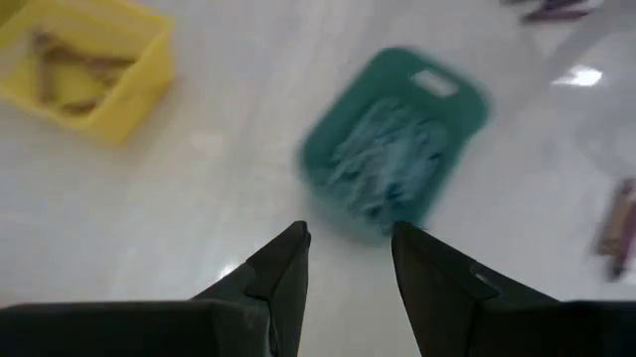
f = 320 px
Q1. I need to line up with the yellow basket at (87,60). How far sideways? No need to be exact. Write numbers in words.
A1. Left by two hundred thirty-three millimetres.

Q2. how far in front of the tool tip is the teal basket at (396,141), along the approach
No need to be exact. Write numbers in words.
A2. One hundred ninety millimetres.

Q3. What's the remaining forward stroke to the yellow basket at (87,60)? No need to be exact. Write numbers in words.
A3. Two hundred twenty-eight millimetres.

Q4. Before grasping the teal basket at (396,141), should you move the gripper right? (Y/N)
A4. Y.

